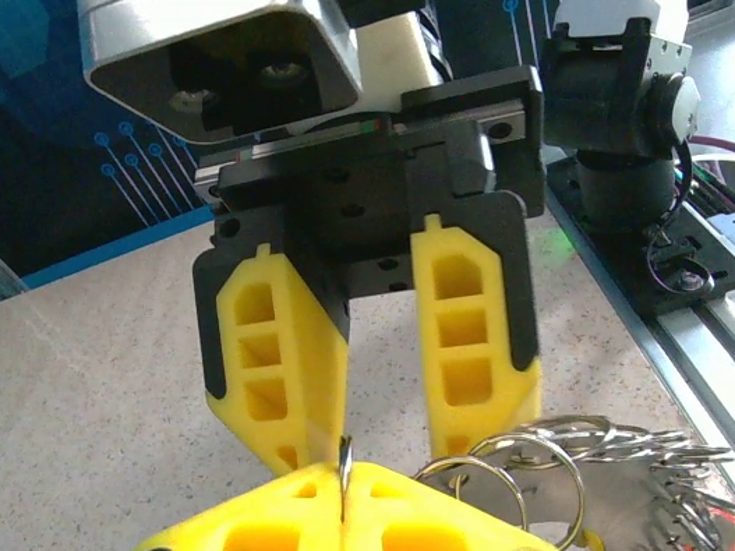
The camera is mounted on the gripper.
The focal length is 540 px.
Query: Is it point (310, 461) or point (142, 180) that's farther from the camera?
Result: point (142, 180)
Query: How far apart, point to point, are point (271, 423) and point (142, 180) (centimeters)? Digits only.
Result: 66.9
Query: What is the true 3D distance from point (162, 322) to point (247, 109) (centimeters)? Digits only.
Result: 49.2
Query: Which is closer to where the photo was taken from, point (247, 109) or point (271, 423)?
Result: point (247, 109)
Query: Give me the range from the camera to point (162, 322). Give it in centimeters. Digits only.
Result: 55.1
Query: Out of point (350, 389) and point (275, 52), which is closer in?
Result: point (275, 52)
